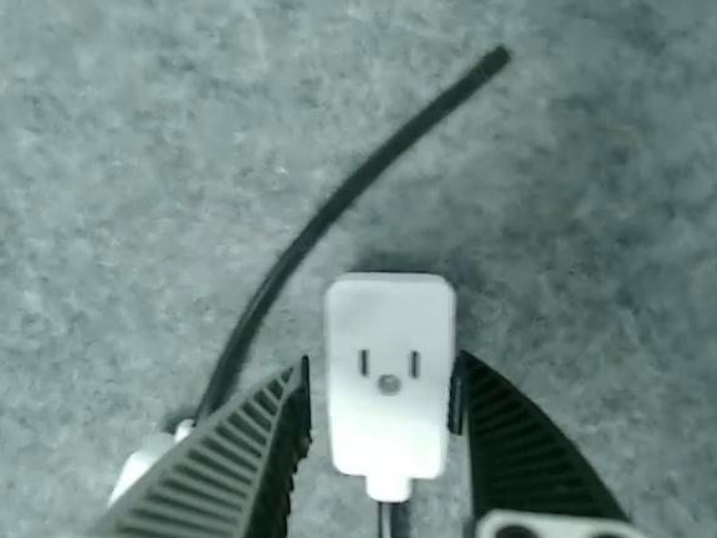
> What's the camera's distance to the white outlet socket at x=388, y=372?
13.3 centimetres
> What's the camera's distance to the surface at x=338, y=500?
15.6 centimetres
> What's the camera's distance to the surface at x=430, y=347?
13.2 centimetres
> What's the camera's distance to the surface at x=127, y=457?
16.2 centimetres
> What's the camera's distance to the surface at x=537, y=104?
14.4 centimetres
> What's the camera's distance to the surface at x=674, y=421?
14.6 centimetres
